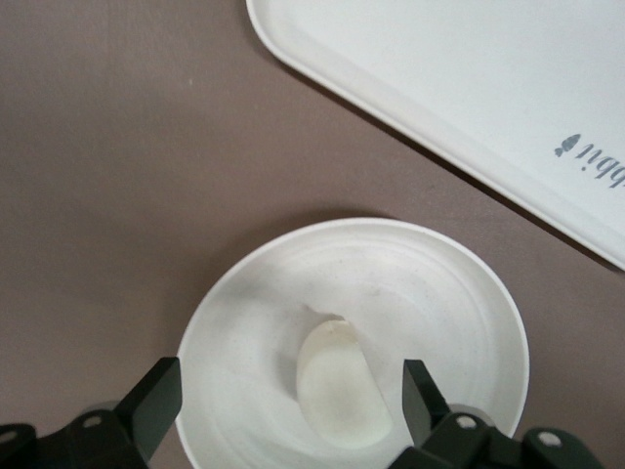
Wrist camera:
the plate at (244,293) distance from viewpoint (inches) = 7.7
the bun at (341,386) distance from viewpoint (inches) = 6.8
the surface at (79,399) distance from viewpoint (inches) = 8.7
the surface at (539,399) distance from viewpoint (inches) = 9.9
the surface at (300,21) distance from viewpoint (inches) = 7.3
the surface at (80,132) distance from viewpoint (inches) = 7.5
